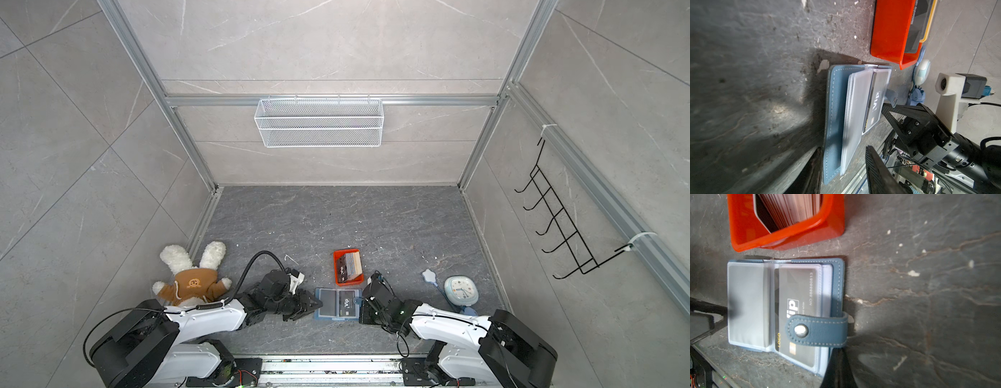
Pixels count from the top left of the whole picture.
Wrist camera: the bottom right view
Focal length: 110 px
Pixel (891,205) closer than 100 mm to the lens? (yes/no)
Yes.
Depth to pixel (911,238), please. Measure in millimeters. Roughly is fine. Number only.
71
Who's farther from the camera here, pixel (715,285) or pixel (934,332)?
pixel (715,285)
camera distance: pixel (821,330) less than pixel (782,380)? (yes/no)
Yes.
